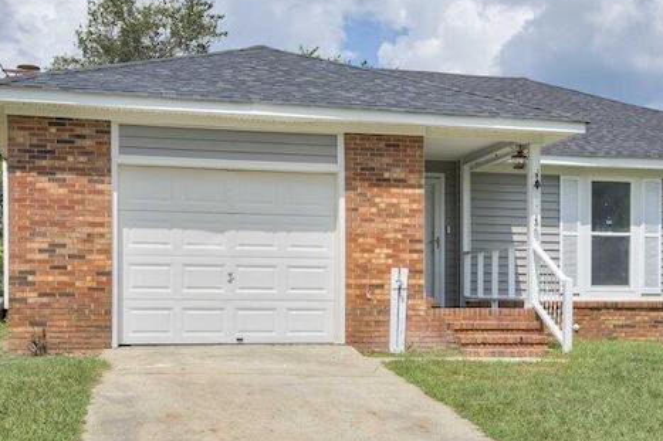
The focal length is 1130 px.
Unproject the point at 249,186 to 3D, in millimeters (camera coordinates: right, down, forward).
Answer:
(-935, -384, 13257)

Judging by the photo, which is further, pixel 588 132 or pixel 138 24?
pixel 138 24

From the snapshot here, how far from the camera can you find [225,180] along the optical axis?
13.2 metres

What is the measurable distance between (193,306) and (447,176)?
5.41 metres

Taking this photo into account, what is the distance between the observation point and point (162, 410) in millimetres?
8537

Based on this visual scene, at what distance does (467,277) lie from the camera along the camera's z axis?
53.4 feet

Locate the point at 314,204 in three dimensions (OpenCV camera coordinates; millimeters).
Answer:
(-190, -177, 13316)

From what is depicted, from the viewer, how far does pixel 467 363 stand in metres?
11.7

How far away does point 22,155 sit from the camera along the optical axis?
12553 millimetres

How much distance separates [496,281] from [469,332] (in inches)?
86.3

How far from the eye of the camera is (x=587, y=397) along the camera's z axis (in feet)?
31.0

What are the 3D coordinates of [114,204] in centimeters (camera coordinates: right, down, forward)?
(-237, -16, 1278)

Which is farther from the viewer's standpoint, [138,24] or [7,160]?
[138,24]

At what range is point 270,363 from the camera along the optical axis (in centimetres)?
1128

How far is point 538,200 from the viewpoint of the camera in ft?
53.8

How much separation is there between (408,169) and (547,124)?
184cm

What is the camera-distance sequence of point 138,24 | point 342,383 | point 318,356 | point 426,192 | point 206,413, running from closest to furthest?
point 206,413 → point 342,383 → point 318,356 → point 426,192 → point 138,24

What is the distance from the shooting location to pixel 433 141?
48.1 ft

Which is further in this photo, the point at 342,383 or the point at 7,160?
the point at 7,160

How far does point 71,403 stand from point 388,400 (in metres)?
2.48

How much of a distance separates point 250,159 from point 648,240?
23.9ft

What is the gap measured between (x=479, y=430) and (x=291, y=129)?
5812 mm

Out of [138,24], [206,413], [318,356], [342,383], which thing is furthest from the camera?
[138,24]
